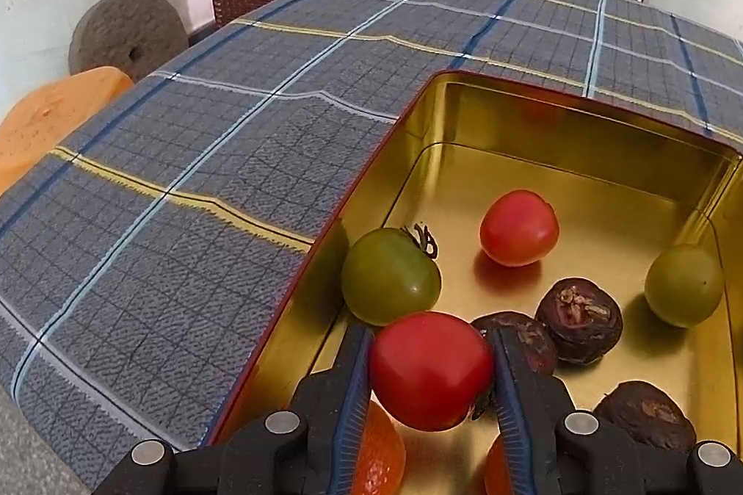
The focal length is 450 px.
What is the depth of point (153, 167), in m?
0.237
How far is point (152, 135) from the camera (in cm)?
25.8
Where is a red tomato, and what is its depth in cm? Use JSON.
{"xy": [429, 359], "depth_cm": 9.9}
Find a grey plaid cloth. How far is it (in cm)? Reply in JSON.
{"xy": [119, 290], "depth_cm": 17.2}
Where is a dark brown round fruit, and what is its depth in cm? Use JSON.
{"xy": [580, 316], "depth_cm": 15.8}
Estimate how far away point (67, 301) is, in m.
0.164
